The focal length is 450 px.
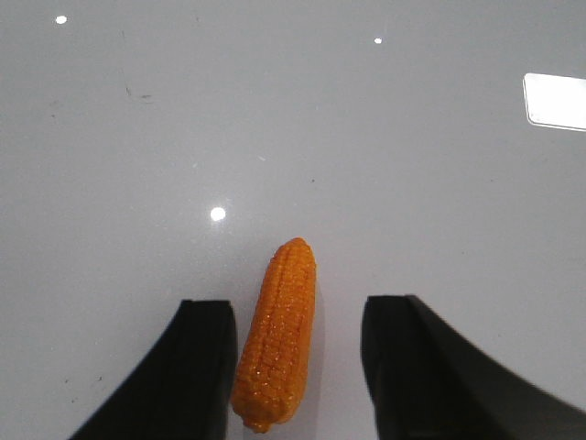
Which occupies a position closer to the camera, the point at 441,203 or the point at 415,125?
the point at 441,203

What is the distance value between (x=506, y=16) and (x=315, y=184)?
341mm

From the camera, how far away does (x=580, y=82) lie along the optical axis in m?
0.485

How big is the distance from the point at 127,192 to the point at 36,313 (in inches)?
4.80

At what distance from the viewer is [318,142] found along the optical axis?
43.8cm

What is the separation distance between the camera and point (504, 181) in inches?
16.36

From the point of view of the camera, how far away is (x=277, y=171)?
419mm

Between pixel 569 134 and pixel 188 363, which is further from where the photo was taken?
pixel 569 134

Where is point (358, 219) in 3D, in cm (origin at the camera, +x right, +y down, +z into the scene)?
(6.0, 0.9, 39.3)

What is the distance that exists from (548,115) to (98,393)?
1.560ft

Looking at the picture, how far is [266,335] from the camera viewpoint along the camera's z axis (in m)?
0.289

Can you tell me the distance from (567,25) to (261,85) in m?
0.373

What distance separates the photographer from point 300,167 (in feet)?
1.386

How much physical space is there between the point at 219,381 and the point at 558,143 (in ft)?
1.495

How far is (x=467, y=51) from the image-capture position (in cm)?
50.9

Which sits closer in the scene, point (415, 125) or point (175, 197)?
point (175, 197)

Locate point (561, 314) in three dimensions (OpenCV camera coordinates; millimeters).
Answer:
(209, 81, 351)

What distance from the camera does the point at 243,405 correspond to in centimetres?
26.8

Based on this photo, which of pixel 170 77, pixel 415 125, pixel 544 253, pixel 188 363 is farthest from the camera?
pixel 170 77

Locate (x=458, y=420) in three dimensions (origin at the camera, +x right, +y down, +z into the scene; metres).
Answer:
(0.029, 0.037, 0.079)

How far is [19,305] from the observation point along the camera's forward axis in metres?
0.349

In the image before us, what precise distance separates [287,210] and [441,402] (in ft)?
1.041

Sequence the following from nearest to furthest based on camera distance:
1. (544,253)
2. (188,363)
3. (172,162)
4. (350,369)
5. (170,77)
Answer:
(188,363), (350,369), (544,253), (172,162), (170,77)
